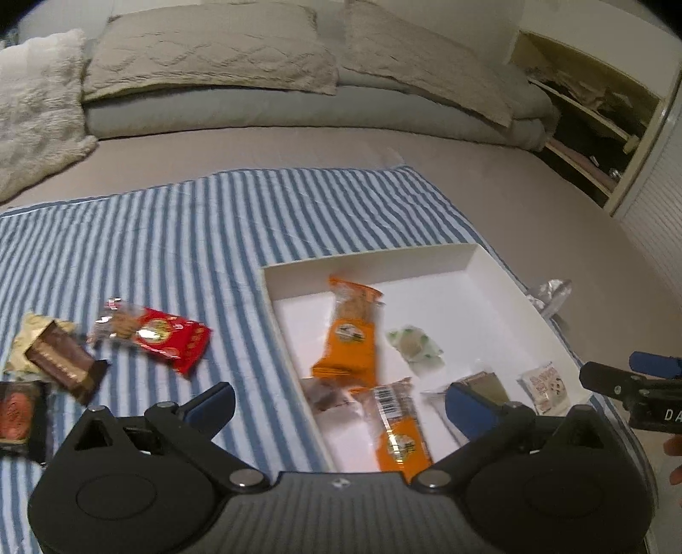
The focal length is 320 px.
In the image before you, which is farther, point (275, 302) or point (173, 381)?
point (275, 302)

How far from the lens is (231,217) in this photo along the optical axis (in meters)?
0.435

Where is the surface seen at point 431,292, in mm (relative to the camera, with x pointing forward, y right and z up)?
(418, 123, 23)

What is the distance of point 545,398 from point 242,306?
1.211ft

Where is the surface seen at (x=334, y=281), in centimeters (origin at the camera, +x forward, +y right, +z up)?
(36.7, -0.6, 3.3)

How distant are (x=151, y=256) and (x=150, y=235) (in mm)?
47

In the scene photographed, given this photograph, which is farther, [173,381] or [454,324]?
[454,324]

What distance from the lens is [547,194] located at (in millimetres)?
875

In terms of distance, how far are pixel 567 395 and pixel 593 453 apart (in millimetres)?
348

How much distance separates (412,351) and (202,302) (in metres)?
0.236

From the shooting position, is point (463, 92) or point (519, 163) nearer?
point (463, 92)

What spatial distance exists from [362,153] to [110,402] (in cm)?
72.7

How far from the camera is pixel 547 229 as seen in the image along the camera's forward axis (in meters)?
0.696

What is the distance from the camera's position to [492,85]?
0.910m

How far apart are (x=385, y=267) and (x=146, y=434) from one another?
34.8 cm

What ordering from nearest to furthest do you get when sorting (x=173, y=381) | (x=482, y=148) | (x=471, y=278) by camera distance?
(x=173, y=381)
(x=471, y=278)
(x=482, y=148)

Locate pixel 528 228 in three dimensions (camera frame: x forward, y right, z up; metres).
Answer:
(0.662, 0.462, 0.199)

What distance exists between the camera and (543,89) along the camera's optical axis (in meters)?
1.005

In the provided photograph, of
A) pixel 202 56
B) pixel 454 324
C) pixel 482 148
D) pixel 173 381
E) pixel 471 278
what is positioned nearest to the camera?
pixel 173 381

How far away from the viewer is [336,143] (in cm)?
73.5

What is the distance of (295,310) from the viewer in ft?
1.143

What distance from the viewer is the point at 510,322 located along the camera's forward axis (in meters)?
0.409

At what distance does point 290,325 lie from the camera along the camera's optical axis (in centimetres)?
33.5
